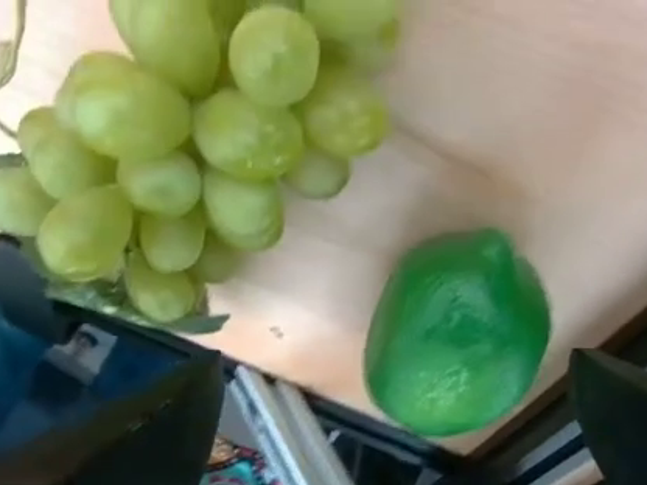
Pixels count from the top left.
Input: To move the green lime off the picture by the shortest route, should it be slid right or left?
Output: Right
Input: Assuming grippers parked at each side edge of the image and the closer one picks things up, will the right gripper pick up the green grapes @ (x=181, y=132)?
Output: No
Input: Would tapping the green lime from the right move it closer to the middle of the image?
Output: Yes
